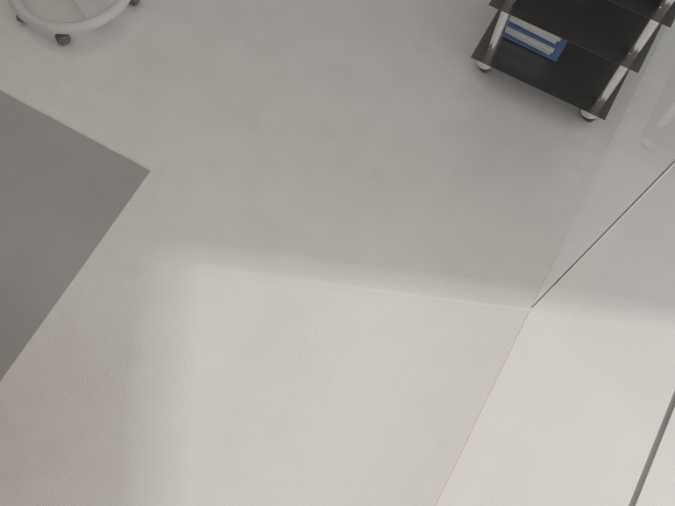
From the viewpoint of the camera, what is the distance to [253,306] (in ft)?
9.27

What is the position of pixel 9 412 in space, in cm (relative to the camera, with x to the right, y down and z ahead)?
(-113, 55, 266)

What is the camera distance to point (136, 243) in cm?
289

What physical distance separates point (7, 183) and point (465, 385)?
188 centimetres

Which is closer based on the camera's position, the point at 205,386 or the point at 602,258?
the point at 602,258

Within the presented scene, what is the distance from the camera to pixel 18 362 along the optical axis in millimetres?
2722

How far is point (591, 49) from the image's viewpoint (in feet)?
8.90

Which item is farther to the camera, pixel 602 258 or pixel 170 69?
pixel 170 69

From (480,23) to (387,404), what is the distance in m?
1.66

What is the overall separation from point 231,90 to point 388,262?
3.14 feet

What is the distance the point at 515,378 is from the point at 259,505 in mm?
951

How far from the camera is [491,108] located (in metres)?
3.14

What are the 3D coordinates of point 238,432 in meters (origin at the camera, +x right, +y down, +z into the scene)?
(-0.34, 0.62, 2.67)

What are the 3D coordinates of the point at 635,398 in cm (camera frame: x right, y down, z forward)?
(43, 21, 114)

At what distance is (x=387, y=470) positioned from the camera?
8.67 ft

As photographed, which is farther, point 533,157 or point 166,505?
point 533,157

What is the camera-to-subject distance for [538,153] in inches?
121

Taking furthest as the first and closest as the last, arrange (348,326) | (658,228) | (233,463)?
(348,326) > (233,463) > (658,228)

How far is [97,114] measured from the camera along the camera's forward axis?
10.1 ft

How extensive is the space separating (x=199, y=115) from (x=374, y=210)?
0.80m

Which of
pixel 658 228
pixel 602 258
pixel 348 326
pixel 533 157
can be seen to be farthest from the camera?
pixel 533 157

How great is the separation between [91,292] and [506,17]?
1.81 metres

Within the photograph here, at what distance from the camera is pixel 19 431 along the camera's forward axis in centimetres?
264
